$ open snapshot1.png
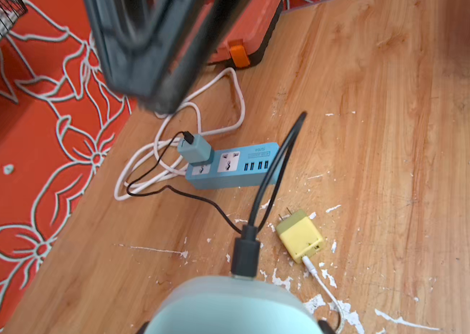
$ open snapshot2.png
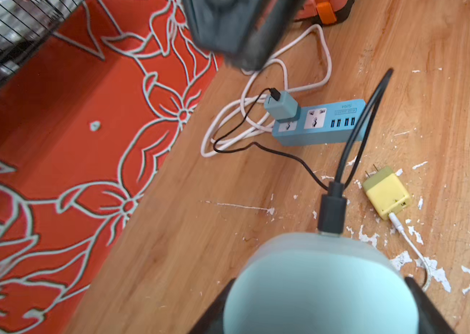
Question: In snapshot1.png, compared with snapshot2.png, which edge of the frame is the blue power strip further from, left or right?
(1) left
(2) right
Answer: (2) right

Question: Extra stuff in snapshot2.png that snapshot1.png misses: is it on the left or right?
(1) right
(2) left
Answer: (2) left

